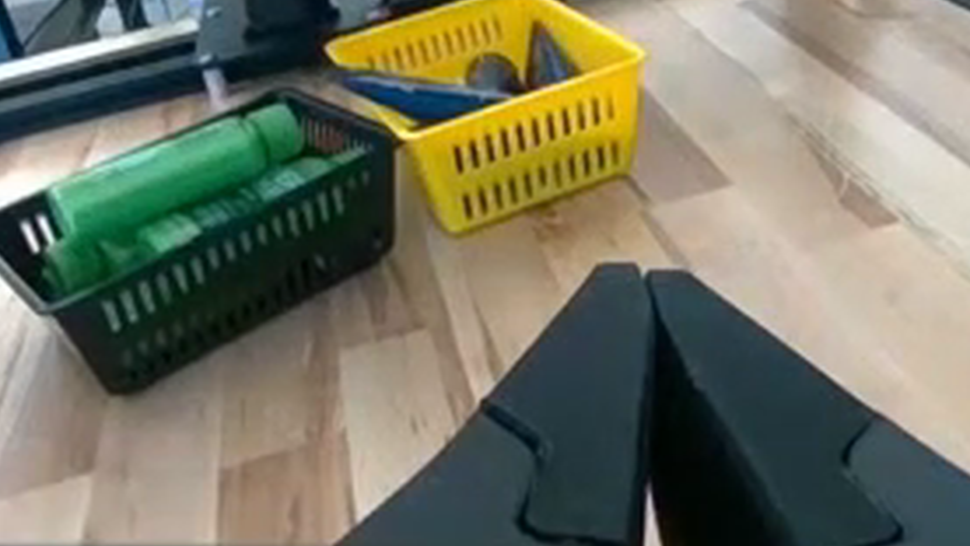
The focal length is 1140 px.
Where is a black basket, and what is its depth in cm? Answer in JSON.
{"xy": [176, 306], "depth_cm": 42.3}
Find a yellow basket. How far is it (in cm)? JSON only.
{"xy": [544, 145], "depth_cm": 48.5}
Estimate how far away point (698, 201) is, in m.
0.480
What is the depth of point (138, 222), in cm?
43.1
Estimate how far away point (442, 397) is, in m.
0.391
